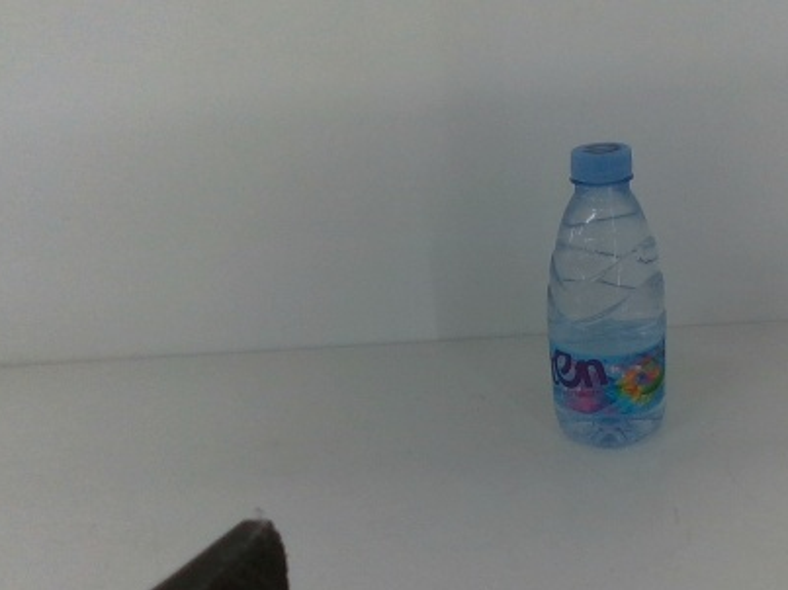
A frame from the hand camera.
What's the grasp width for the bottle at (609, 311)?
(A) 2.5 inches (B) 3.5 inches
A
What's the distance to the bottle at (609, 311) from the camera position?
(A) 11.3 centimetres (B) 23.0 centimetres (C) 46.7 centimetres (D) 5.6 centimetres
C
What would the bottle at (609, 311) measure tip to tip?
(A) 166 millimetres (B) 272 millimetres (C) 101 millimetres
A
